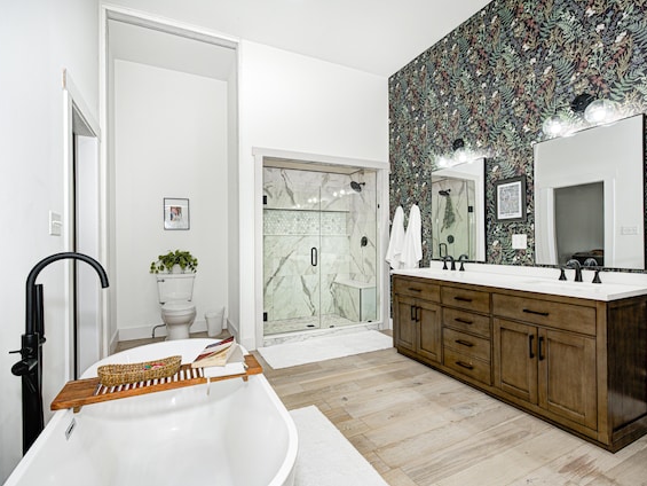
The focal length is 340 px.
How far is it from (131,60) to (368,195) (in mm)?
3340

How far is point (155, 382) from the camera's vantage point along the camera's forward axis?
1.48m

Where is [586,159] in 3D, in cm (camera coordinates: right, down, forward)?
(185, -58, 242)

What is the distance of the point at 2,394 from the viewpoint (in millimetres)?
1157

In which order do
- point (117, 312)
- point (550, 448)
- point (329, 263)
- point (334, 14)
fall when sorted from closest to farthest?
point (550, 448) → point (334, 14) → point (117, 312) → point (329, 263)

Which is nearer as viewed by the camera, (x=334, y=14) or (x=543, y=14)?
(x=543, y=14)

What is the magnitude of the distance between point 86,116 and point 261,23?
77.7 inches

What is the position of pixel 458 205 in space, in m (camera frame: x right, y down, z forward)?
(1.37, -0.38, 3.49)

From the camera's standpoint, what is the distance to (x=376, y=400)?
252 cm

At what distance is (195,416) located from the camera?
1.68 m

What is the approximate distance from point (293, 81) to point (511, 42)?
87.6 inches

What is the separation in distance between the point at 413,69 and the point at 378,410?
3.74 meters

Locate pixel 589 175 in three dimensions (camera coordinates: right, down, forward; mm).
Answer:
(1859, -468, 2415)

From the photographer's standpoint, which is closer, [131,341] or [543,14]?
[543,14]

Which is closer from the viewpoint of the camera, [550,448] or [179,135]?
[550,448]

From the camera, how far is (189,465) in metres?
1.51

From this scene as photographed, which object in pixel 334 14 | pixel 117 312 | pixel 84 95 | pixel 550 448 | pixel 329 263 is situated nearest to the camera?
pixel 550 448

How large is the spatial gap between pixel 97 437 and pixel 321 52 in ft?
13.3

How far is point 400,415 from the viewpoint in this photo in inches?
90.6

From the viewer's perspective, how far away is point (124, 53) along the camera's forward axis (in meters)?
3.91

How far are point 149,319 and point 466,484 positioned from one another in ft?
12.4

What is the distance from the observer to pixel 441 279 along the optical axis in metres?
2.96

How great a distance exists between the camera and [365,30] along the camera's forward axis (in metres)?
3.56
